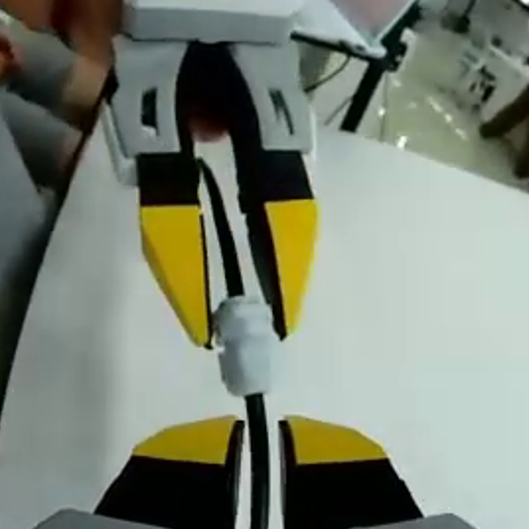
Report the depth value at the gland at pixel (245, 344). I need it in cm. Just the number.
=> 13.3
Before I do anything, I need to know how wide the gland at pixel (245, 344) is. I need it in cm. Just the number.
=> 2.0
